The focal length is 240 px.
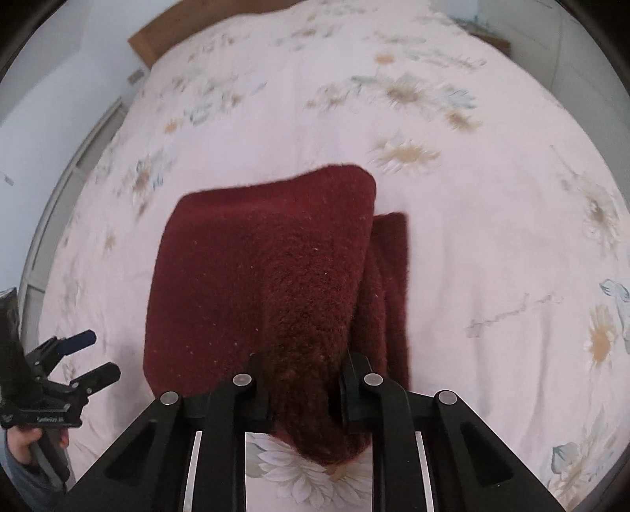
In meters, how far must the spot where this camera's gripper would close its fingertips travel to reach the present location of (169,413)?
0.087

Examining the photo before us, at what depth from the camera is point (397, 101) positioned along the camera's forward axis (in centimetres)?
30.1

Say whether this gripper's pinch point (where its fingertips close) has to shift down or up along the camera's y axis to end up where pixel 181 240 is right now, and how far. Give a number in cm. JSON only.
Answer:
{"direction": "up", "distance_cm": 6.5}

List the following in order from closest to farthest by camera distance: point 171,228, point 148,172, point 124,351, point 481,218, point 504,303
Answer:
1. point 504,303
2. point 481,218
3. point 171,228
4. point 124,351
5. point 148,172

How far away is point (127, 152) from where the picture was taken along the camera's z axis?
1.840 feet

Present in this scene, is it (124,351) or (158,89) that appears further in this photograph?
(158,89)

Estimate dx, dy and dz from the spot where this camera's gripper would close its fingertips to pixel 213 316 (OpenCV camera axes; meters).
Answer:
(-0.080, 0.003, 0.053)

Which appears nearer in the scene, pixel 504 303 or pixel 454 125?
pixel 504 303

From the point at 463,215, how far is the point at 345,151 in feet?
0.543

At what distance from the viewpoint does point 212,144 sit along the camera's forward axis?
0.386 metres

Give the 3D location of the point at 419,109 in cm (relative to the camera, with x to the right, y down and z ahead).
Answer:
(16.3, -23.8, 28.3)

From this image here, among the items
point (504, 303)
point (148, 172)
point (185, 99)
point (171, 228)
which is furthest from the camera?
point (185, 99)

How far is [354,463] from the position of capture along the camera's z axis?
0.167m

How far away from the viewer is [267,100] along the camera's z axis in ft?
1.301

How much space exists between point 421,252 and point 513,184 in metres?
0.163

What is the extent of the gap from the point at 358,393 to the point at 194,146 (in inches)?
19.97

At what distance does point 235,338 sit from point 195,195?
18.6 cm

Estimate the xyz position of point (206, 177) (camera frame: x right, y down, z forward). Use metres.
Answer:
(-0.169, -0.147, 0.348)

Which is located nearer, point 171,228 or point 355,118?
point 171,228

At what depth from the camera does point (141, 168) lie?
456 mm

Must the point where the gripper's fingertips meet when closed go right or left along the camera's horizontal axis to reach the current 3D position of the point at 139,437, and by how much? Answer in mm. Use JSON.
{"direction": "left", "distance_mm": 49}

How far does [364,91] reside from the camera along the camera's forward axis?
1.081ft

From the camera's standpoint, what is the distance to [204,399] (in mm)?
66

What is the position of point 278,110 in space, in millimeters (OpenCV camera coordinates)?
(-59, -281, 367)

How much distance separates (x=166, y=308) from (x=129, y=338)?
0.181m

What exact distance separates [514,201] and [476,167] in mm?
63

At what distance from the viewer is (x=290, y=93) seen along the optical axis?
1.255 ft
